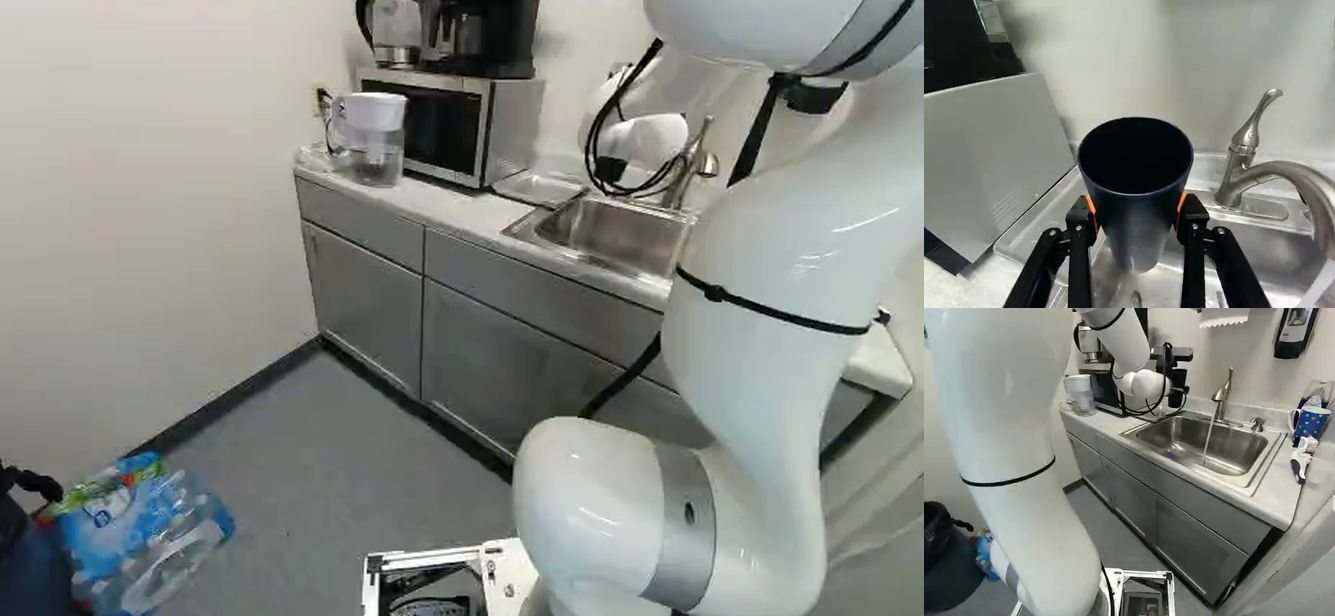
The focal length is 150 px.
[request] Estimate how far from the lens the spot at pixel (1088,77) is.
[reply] 43.7 cm
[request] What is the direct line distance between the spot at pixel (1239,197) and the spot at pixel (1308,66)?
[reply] 29.5 cm
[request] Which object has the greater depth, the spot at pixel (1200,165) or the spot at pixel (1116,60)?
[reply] The spot at pixel (1200,165)
